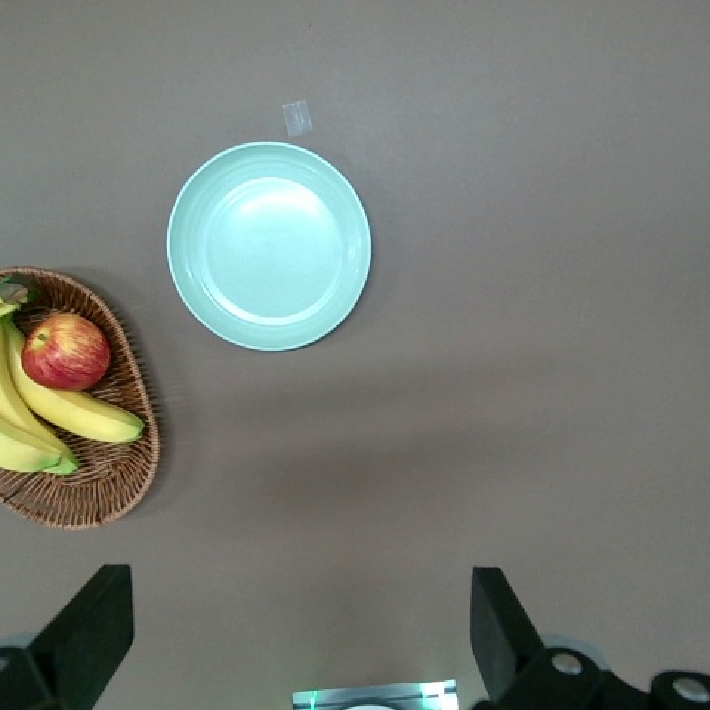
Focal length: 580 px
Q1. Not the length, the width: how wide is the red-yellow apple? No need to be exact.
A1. 3 inches

